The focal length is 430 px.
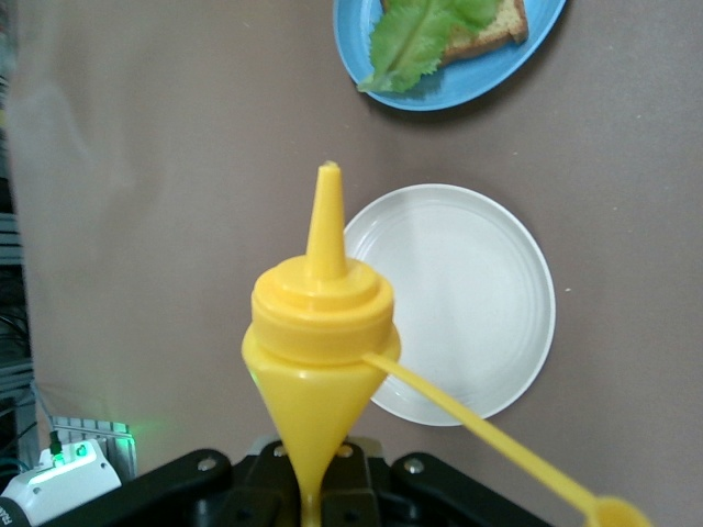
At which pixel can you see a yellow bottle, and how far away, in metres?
(320, 350), 0.101 metres

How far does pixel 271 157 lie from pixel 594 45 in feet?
1.010

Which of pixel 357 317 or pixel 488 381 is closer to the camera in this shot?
pixel 357 317

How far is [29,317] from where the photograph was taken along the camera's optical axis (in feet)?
2.391

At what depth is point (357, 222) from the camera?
14.97 inches

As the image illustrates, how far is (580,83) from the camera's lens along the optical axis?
1.028 feet

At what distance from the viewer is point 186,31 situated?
520 millimetres

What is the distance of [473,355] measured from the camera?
35.0 centimetres

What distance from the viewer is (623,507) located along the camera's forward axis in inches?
12.02

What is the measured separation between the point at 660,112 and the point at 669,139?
0.79 inches

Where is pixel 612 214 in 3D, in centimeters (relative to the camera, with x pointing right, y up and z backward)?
(18.7, 3.7, -30.5)

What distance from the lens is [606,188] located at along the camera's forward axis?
306 millimetres

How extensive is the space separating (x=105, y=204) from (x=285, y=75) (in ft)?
1.139

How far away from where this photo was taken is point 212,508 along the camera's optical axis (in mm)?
104

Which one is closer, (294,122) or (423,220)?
(423,220)

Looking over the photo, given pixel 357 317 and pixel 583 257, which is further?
pixel 583 257

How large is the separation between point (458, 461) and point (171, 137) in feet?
1.614

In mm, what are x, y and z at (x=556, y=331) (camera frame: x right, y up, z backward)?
(155, -50, -325)
